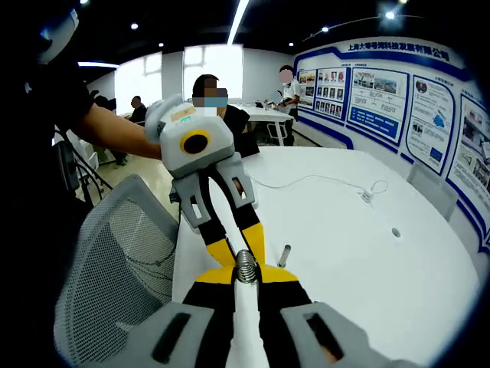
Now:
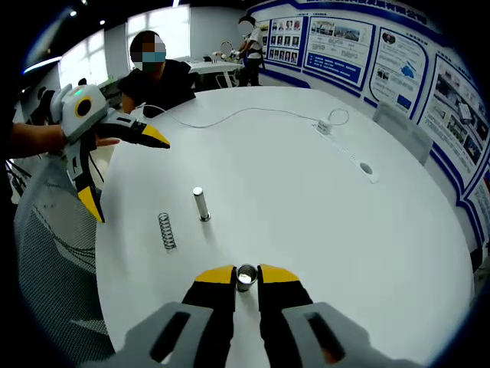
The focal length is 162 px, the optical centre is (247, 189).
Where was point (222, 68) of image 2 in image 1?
[274, 118]
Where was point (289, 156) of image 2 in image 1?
[341, 223]
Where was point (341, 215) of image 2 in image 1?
[373, 270]
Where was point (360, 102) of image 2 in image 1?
[397, 158]
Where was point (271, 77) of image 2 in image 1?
[317, 129]
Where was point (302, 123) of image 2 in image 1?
[351, 191]
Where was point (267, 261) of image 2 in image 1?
[323, 298]
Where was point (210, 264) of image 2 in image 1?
hidden
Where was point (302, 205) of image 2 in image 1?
[348, 262]
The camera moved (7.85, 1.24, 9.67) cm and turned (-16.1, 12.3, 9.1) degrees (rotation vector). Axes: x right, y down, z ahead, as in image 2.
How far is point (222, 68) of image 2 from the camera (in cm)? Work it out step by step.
Same point in image 1: (274, 118)
Lens distortion: too large to triangulate
Depth by eye ≈ 163.9 cm
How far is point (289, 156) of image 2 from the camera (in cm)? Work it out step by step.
Same point in image 1: (341, 223)
Lens distortion: too large to triangulate
Depth by eye ≈ 32.7 cm
